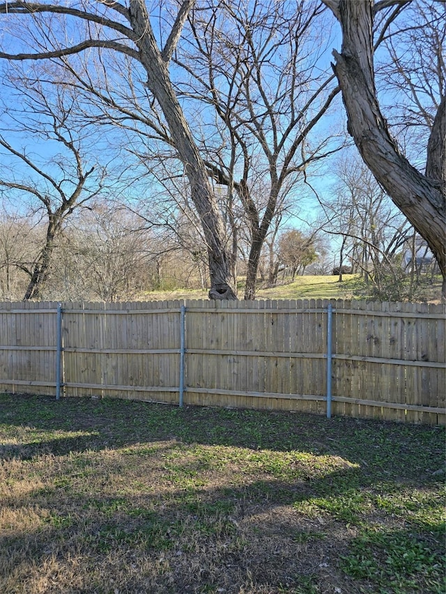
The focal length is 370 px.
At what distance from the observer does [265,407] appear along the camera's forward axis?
19.5ft

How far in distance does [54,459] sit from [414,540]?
3.54 meters

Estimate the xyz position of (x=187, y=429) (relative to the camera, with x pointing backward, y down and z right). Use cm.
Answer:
(-514, 182, -48)

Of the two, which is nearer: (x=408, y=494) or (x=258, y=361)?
(x=408, y=494)

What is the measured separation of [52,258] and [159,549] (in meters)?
12.7

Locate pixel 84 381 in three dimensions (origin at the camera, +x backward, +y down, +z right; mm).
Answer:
(-6848, 1541, -2527)

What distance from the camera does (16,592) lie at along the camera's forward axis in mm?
2234

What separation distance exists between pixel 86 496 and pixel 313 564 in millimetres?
2012

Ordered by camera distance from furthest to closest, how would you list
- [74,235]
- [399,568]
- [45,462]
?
[74,235] → [45,462] → [399,568]

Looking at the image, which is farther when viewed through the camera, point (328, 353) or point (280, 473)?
point (328, 353)

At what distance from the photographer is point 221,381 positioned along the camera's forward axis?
6.16m

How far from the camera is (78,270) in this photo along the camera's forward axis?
1298cm

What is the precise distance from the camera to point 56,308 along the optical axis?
7016 millimetres

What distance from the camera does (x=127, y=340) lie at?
6.64 meters

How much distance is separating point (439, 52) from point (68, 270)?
12.0 meters

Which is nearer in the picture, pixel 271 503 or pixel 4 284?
pixel 271 503

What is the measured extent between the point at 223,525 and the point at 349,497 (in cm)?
118

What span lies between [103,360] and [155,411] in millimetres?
1515

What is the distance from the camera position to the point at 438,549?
2.61 m

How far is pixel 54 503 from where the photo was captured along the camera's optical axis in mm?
3225

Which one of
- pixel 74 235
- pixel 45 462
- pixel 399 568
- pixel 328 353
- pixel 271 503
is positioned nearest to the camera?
pixel 399 568

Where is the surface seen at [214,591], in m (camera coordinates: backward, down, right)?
(-2.25, 1.77, -0.05)

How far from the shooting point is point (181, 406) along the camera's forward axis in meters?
6.19
